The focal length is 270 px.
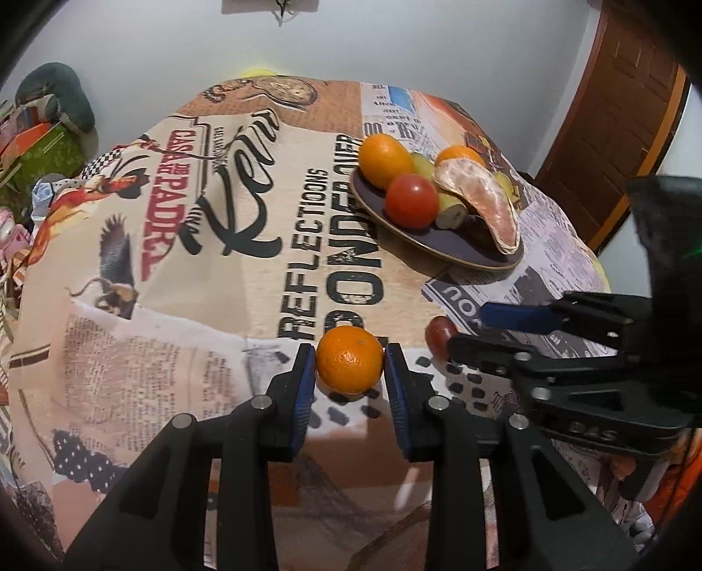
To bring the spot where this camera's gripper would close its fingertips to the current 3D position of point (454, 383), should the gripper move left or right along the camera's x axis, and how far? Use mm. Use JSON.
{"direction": "right", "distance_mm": 65}

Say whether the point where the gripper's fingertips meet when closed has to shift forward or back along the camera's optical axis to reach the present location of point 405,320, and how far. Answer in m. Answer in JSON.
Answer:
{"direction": "forward", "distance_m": 0.051}

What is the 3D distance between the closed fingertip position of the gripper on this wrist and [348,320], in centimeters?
4.6

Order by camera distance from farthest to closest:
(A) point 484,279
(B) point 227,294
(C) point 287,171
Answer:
(C) point 287,171 → (A) point 484,279 → (B) point 227,294

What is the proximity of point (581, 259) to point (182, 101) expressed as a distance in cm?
147.5

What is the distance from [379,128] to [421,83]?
1.110 m

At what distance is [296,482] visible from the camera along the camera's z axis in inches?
4.07

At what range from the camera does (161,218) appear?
189 mm

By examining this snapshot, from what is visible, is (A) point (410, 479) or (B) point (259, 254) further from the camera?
(B) point (259, 254)

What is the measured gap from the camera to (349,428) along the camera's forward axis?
12.8 centimetres

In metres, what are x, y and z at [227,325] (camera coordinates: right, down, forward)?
(-0.078, 0.026, 0.154)

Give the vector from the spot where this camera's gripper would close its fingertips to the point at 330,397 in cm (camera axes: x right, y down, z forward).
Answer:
(-1.1, 2.8, 0.7)

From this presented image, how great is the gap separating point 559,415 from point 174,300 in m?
0.203

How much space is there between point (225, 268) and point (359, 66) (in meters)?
1.299

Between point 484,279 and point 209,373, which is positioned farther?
point 484,279

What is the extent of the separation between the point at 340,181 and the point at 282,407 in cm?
25.0

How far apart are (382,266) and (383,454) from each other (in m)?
0.133

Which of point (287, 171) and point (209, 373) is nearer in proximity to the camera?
point (209, 373)

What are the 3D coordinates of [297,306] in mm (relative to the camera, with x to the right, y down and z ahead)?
(-36, 16, 175)

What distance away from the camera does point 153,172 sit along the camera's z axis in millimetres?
210

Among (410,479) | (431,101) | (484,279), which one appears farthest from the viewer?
(431,101)

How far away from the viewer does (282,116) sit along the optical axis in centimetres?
35.2

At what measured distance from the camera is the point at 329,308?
17.9 cm

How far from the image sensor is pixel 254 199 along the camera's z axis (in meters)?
0.231

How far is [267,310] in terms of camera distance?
17.0cm

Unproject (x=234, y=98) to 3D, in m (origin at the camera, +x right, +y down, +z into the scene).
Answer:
(-0.196, -0.306, 0.339)

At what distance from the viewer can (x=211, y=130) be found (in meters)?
0.296
